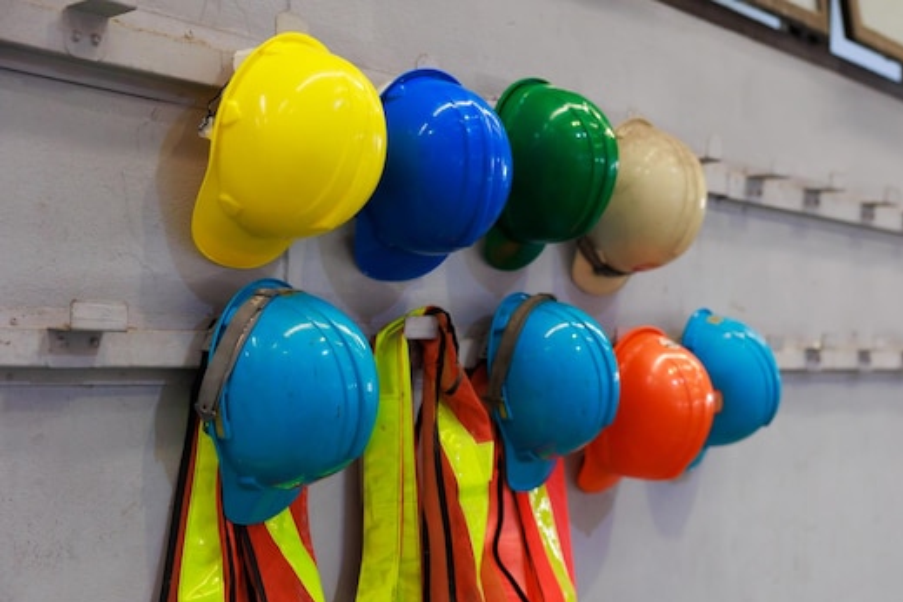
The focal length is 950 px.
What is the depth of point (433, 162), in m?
1.030
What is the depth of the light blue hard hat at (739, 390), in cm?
147.4
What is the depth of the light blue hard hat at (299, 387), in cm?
92.8
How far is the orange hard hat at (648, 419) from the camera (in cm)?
135.9
